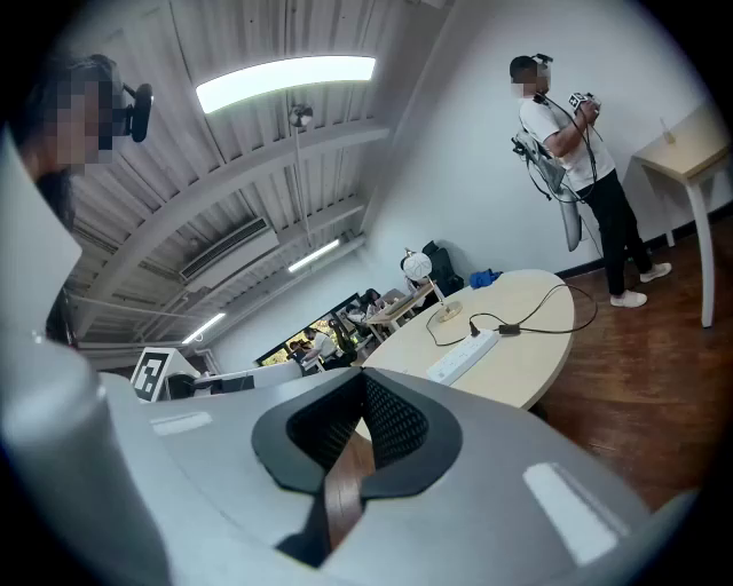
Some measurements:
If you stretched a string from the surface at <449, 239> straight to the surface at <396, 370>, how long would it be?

Around 189.5 centimeters, point to point.

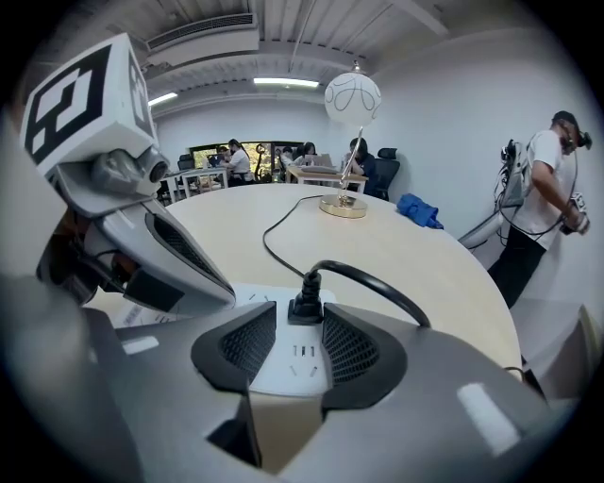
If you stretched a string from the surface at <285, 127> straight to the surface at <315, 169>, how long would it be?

Around 226.0 centimeters, point to point.

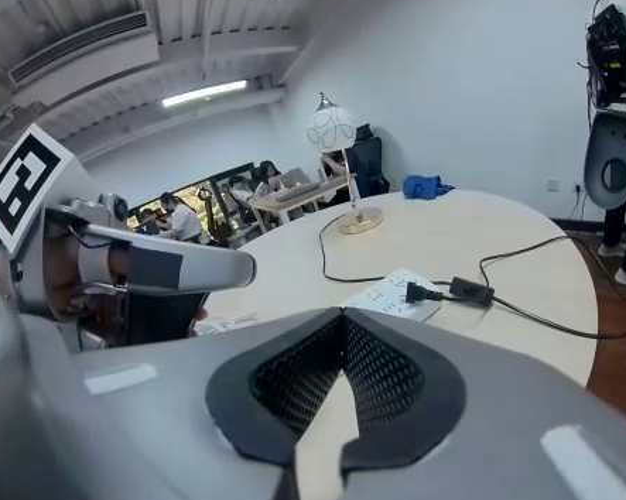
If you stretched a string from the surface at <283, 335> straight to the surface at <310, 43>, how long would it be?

Around 286.1 centimeters, point to point.

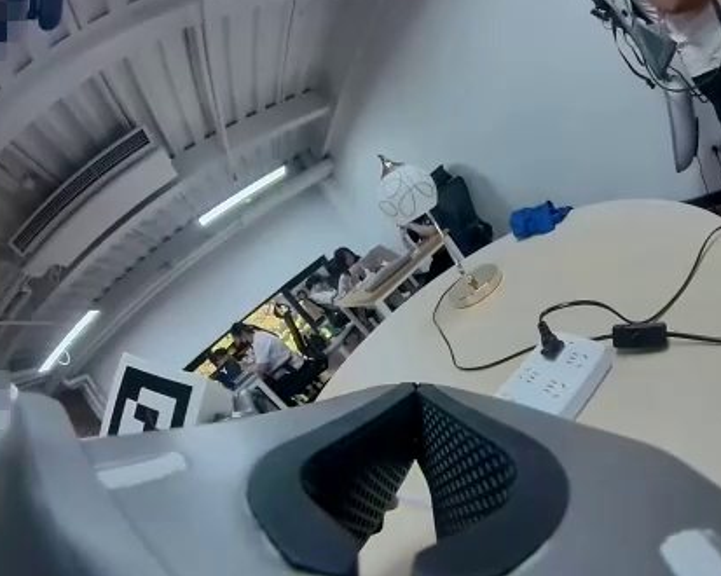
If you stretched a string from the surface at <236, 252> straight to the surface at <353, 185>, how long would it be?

Around 169.9 centimeters, point to point.

